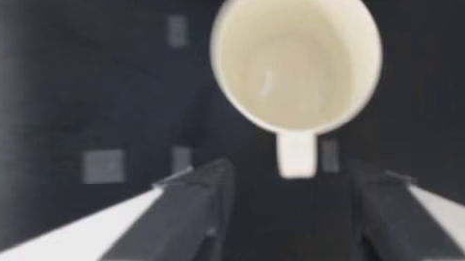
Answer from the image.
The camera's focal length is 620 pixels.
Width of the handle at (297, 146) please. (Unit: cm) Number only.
2.0
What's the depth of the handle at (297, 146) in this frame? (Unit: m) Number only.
0.299
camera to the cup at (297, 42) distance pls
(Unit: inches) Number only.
14.7
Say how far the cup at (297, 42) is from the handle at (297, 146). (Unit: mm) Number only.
100
